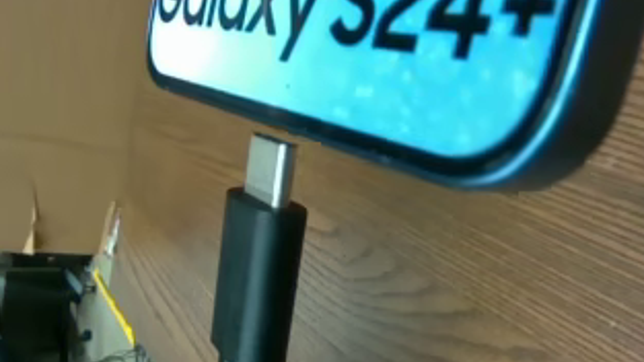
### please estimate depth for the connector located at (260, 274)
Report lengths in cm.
8cm

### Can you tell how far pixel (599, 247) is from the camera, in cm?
32cm

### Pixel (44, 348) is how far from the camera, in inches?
131in

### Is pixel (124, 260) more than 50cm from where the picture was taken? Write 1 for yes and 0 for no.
1

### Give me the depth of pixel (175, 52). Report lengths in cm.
9cm

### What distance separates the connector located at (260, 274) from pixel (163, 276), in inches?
27in

